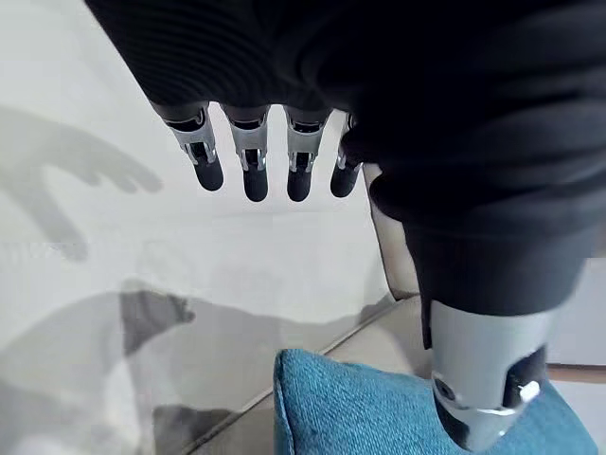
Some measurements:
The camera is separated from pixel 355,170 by 16 cm.
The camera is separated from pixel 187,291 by 27 cm.
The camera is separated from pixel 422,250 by 7 cm.
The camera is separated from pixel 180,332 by 26 cm.
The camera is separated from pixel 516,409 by 8 cm.
